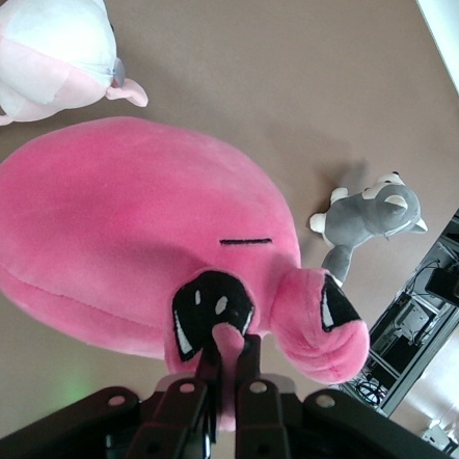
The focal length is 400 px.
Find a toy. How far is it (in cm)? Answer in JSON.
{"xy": [135, 233], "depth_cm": 18.8}
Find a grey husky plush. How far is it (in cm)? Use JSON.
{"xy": [384, 211], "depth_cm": 72.8}
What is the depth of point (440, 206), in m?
1.105
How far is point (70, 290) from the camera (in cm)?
18.2
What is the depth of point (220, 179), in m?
0.205
